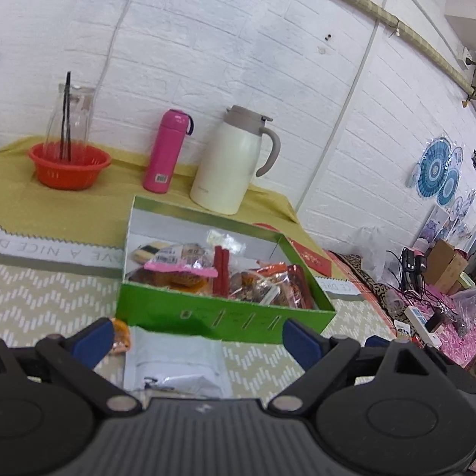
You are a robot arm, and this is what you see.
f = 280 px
From the lens, the pink bottle is about 607mm away.
distance from the orange basket at (69, 167) to the small orange snack at (121, 337) is roughly 348mm
The pink bottle has a width of 65mm.
